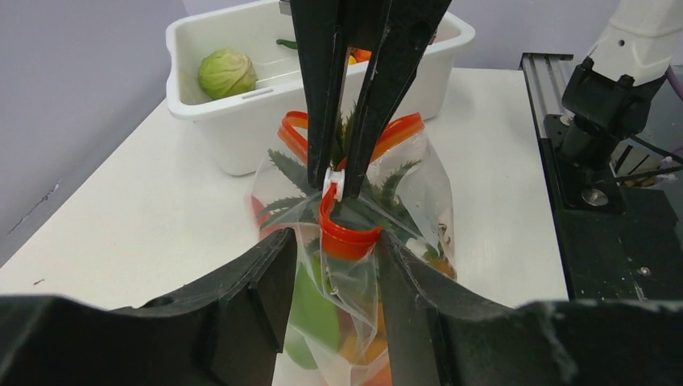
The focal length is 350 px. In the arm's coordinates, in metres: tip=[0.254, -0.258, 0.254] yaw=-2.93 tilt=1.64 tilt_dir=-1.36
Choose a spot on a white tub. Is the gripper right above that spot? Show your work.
White tub: at (238, 120)
Going straight down, the gripper lands at: (335, 235)
Error right in the image ≈ -0.148 m
Error up in the image ≈ 0.277 m
Image right, in the arm's axes = (cos(yaw), sin(yaw)) = (cos(-2.93), sin(-2.93)) = (-0.978, -0.210)
Image up, in the arm's axes = (-sin(yaw), cos(yaw)) = (0.210, -0.978)
Move = error right · image right + error up · image up = -0.148 · (-0.978, -0.210) + 0.277 · (0.210, -0.978) = (0.203, -0.240) m
Goal = tip + move = (0.254, -0.258) + (0.203, -0.240) = (0.457, -0.498) m
Length of the move = √(0.203² + (-0.240)²) = 0.314 m
Lined up (within 0.02 m)? 0.314 ≥ 0.02, so no
